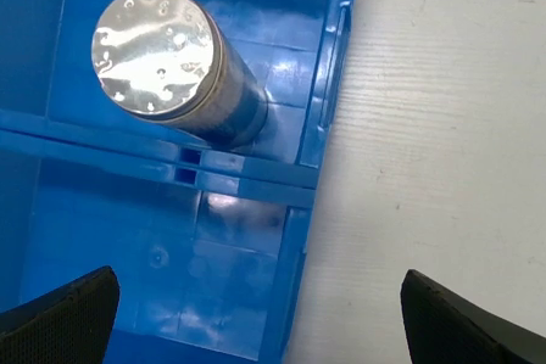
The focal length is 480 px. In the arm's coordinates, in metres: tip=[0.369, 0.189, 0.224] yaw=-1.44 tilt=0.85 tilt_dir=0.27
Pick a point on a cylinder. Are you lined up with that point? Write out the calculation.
Cylinder: pixel (168, 67)
Where the gripper would land if lowered vertically: (305, 243)
Offset right in the image ≈ -0.051 m
Offset up in the image ≈ 0.083 m
Image right, in the arm's axes = (cos(yaw), sin(yaw)) = (cos(-1.44), sin(-1.44)) = (0.130, -0.991)
Image up, in the arm's axes = (-sin(yaw), cos(yaw)) = (0.991, 0.130)
Move = offset right * image right + offset up * image up = -0.051 * (0.130, -0.991) + 0.083 * (0.991, 0.130) = (0.076, 0.061) m
Goal = tip + move = (0.369, 0.189) + (0.076, 0.061) = (0.445, 0.250) m
Distance to move = sqrt(0.076^2 + 0.061^2) = 0.097 m
Lined up (within 0.02 m)? 0.097 >= 0.02, so no
